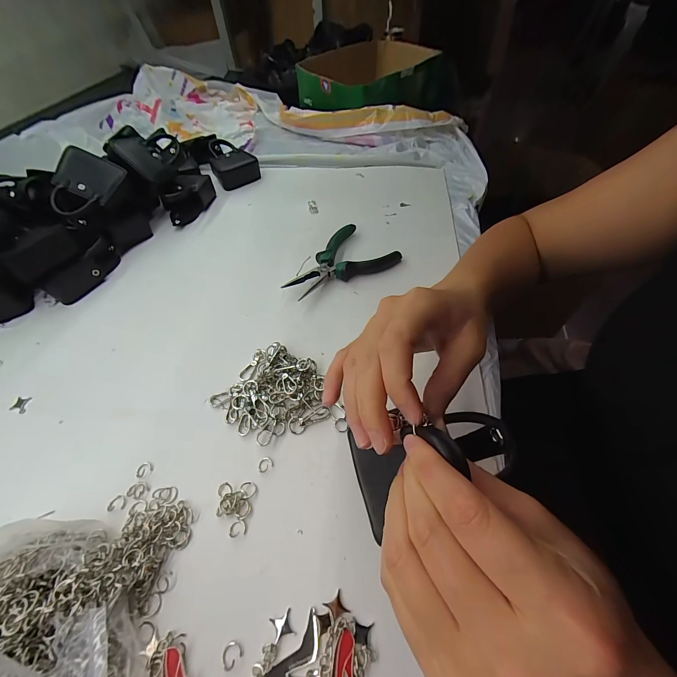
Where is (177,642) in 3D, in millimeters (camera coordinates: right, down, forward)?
(-102, 193, 192)

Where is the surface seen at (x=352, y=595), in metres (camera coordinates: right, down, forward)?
(0.010, 0.174, 0.205)

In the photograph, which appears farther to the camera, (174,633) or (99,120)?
(99,120)

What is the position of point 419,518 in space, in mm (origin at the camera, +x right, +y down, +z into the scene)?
(32, 71, 119)

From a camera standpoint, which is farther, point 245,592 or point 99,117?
point 99,117

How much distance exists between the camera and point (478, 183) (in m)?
0.508

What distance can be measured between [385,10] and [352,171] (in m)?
0.723

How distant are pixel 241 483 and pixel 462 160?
631 millimetres

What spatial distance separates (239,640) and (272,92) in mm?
1058

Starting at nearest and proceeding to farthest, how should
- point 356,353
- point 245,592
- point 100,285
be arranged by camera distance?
1. point 356,353
2. point 245,592
3. point 100,285

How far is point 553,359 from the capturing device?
3.323 ft

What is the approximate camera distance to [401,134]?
24.24 inches

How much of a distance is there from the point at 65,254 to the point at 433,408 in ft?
1.554

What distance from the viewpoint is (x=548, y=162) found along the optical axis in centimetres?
150.2

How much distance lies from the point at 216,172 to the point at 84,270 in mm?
275

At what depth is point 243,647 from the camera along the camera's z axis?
0.628 ft

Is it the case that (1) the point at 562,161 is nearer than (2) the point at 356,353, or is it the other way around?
(2) the point at 356,353

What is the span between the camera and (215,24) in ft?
3.262

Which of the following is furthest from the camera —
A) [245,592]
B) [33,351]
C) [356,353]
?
[33,351]

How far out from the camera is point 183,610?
0.205 metres

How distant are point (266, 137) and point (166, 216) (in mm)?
334

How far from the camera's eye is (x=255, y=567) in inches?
8.54

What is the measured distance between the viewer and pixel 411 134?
614 mm
